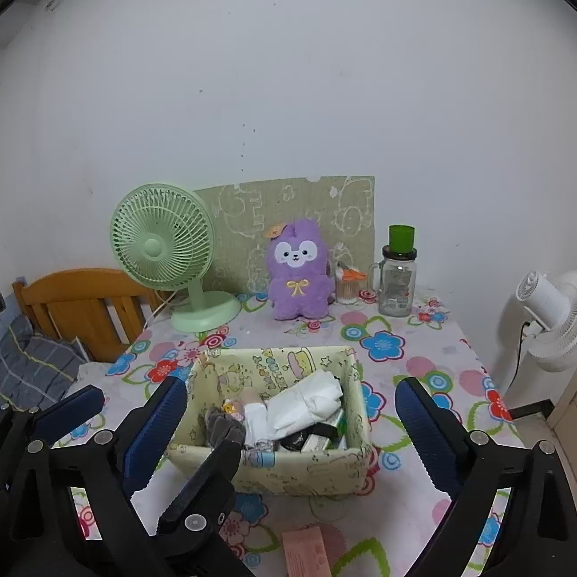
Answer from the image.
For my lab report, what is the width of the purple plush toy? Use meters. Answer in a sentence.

Side to side, the width of the purple plush toy is about 0.120 meters.

